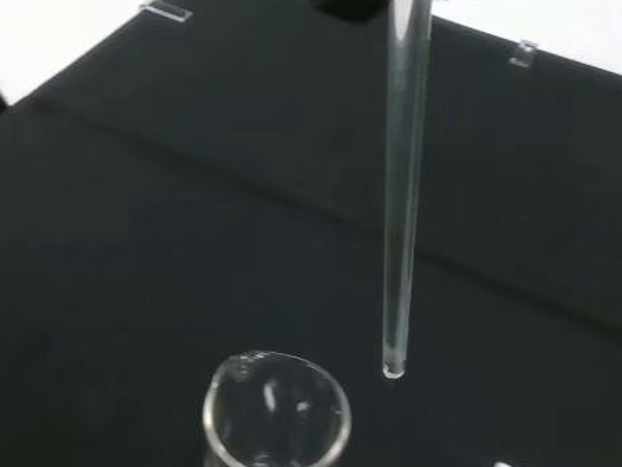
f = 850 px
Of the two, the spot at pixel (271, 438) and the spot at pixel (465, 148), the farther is the spot at pixel (465, 148).
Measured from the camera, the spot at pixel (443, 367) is 21.7 in away.
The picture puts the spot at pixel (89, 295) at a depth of 22.1 in.
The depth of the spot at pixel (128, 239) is 23.6 in.
